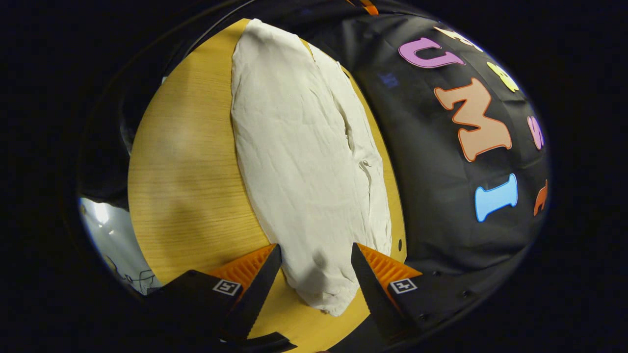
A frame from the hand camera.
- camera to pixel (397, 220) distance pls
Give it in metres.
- 0.528 metres.
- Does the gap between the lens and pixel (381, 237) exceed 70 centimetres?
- No.
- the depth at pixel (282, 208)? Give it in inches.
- 6.4 inches.
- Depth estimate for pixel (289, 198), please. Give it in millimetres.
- 171 millimetres.
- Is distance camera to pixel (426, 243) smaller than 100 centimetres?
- Yes.
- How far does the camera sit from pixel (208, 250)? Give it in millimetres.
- 100 millimetres.
